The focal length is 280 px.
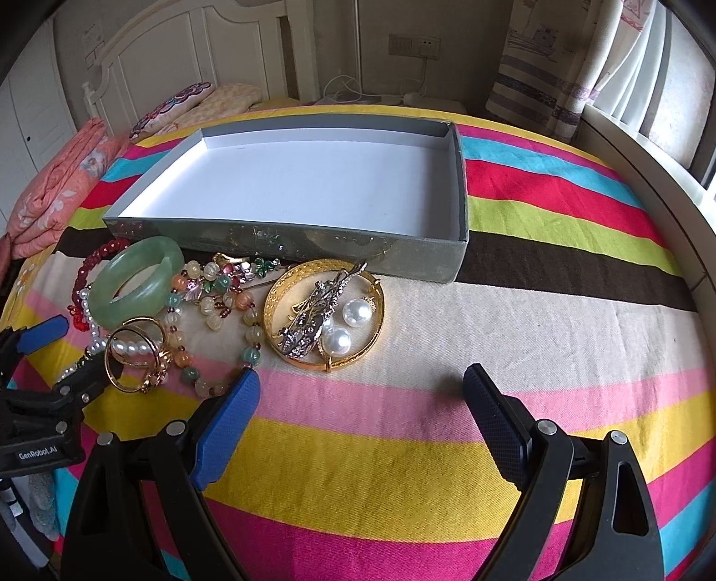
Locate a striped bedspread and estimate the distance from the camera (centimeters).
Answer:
(542, 278), 14.7 centimeters

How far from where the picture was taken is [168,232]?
0.524 feet

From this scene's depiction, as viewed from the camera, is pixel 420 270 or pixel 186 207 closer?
pixel 420 270

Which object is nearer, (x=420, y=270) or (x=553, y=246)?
(x=420, y=270)

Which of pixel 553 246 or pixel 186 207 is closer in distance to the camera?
pixel 553 246

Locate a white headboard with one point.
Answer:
[187,56]

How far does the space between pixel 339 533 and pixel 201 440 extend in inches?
2.61

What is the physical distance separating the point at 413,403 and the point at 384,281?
0.066m

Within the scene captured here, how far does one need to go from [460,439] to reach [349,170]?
0.205 m

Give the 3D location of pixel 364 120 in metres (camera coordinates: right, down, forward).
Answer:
(0.006, -0.164, 0.235)

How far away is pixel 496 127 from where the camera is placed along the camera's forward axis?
0.296m

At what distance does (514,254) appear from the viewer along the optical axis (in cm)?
15.9

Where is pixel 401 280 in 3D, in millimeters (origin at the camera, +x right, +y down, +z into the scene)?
(23, -5, 150)

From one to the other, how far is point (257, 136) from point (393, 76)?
0.815 meters

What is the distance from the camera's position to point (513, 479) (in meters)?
0.059

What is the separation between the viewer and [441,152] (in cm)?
23.0

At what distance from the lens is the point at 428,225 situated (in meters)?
0.172

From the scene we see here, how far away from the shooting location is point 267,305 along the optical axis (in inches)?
5.25

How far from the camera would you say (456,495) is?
0.282ft
